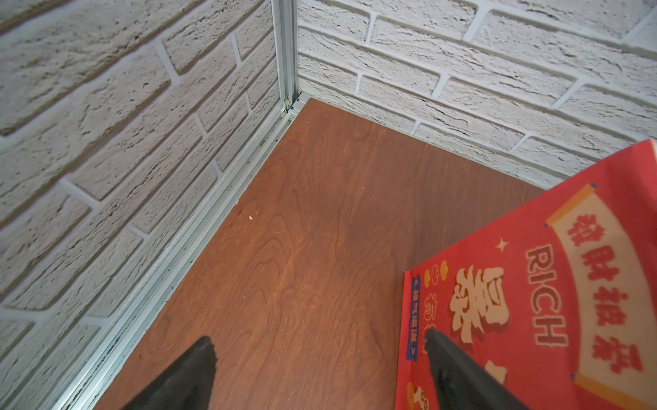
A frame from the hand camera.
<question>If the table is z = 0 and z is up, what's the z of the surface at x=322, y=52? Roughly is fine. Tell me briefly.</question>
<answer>Measured up from the table, the surface at x=322, y=52 is at 79 millimeters.</answer>
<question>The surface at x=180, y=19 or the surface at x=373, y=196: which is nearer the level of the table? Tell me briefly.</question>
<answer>The one that's lower is the surface at x=373, y=196.</answer>
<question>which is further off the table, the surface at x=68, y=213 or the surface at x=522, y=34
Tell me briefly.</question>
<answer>Of the surface at x=68, y=213 and the surface at x=522, y=34, the surface at x=522, y=34 is higher.</answer>
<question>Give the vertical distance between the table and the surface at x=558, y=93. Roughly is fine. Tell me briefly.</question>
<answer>The surface at x=558, y=93 is 143 millimeters above the table.</answer>
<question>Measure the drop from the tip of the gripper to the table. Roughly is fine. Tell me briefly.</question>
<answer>The fingertips are 243 millimeters off the table.</answer>
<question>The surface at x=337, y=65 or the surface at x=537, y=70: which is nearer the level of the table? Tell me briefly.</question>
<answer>Of the surface at x=337, y=65 and the surface at x=537, y=70, the surface at x=337, y=65 is lower.</answer>
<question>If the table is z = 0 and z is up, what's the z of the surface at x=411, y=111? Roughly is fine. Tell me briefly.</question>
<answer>The surface at x=411, y=111 is 31 millimeters above the table.</answer>
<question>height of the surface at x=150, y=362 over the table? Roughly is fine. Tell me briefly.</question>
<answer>The surface at x=150, y=362 is 0 millimeters above the table.</answer>
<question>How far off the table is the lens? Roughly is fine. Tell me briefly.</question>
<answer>The camera is 351 millimeters above the table.</answer>
